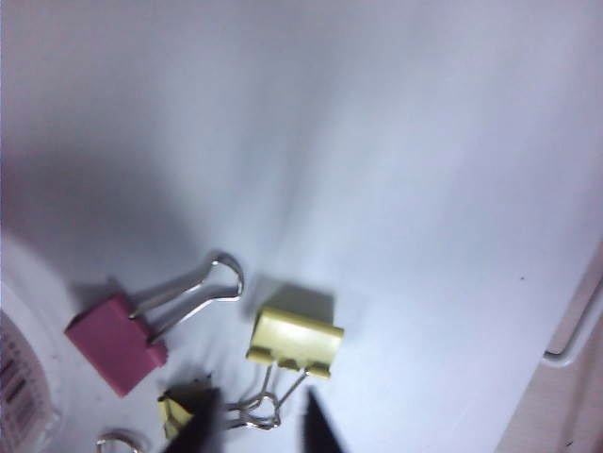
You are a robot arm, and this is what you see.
Would shifting the pink clip at (118,343) a little to the left in the picture bring it closer to the yellow clip at (295,342) there?
(a) yes
(b) no

b

If this photo were flipped vertically, which side of the pink clip at (118,343) would the yellow clip at (295,342) appear on, left or right?
(a) left
(b) right

b

